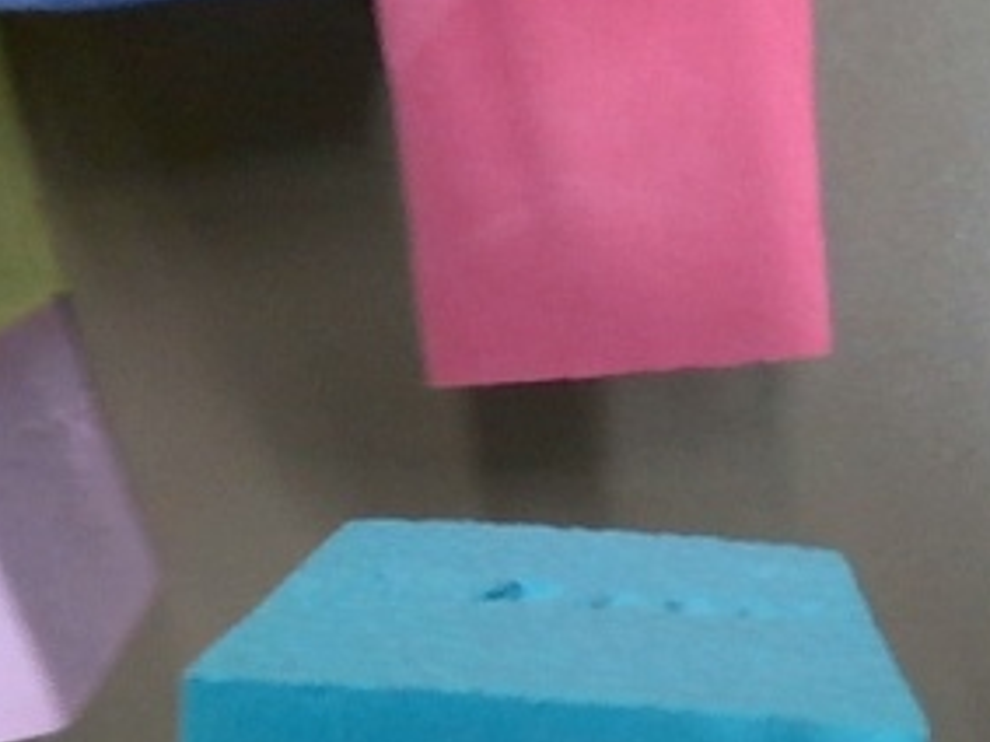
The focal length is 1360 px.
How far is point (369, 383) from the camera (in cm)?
25.8
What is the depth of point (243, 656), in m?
0.11
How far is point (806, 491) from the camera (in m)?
0.26
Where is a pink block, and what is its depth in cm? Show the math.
Pixel: (603, 99)
Opposite edges: (404, 180), (811, 139)
Size in pixels = sqrt((811 - 404)^2 + (180 - 139)^2) = 409 px
True size: about 5.6 cm
Depth = focal length * true size / size in pixels = 1360 * 5.6 / 409 = 18.6 cm
